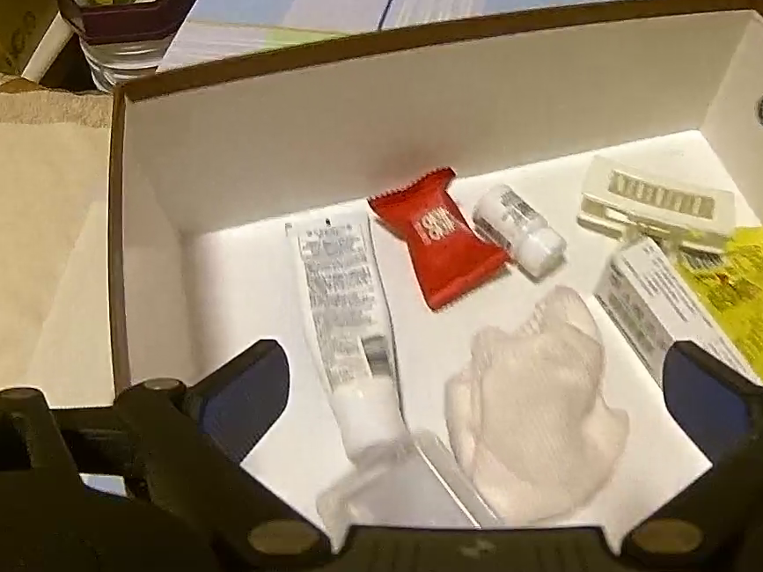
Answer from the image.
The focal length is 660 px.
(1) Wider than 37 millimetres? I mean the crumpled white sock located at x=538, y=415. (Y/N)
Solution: Y
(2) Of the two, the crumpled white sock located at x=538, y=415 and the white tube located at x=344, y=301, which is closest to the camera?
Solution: From the camera's viewpoint, the closer of the crumpled white sock located at x=538, y=415 and the white tube located at x=344, y=301 is the crumpled white sock.
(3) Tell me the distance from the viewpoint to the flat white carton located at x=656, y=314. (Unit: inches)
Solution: The depth of the flat white carton located at x=656, y=314 is 11.8 inches.
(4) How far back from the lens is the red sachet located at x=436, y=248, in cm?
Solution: From where the picture was taken, the red sachet located at x=436, y=248 is about 33.0 centimetres away.
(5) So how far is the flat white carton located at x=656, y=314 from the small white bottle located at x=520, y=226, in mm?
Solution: In the real scene, the flat white carton located at x=656, y=314 and the small white bottle located at x=520, y=226 are separated by 84 millimetres, point to point.
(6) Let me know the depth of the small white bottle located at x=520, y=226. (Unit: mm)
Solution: The z-distance from the camera to the small white bottle located at x=520, y=226 is 337 millimetres.
